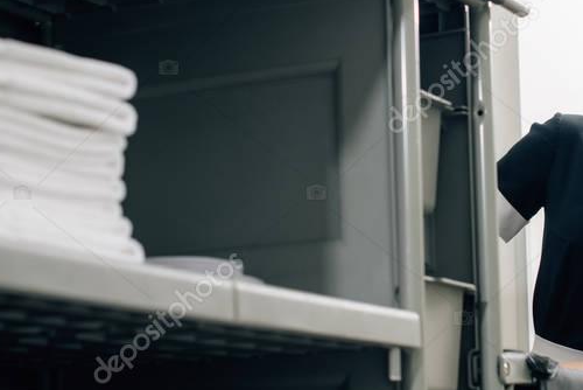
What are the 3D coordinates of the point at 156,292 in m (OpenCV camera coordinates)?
(-0.10, 0.07, 1.03)

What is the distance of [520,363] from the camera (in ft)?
5.03

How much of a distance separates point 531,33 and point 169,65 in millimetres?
1274

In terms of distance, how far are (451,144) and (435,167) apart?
4cm

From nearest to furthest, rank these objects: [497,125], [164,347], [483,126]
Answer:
[164,347], [483,126], [497,125]

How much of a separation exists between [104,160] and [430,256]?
1.76 ft

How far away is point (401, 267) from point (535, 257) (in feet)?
4.20

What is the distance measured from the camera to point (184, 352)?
1.39 meters

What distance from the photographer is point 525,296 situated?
8.48 feet

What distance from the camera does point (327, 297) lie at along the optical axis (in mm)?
1331

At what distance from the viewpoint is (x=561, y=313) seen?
6.72 feet

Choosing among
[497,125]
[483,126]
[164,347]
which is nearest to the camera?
[164,347]

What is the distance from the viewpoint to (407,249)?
4.58 feet

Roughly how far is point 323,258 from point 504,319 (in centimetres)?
115

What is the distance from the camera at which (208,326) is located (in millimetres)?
1149

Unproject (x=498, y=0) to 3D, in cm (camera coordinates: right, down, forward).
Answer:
(24, -23, 158)

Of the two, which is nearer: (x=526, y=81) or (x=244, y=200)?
(x=244, y=200)

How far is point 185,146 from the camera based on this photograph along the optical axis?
155cm

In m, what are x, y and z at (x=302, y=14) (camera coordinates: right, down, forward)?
(0.01, -0.20, 1.48)

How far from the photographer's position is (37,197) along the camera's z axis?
1.08 metres

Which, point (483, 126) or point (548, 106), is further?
point (548, 106)

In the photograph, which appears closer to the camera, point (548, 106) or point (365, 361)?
point (365, 361)

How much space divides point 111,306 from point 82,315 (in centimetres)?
6
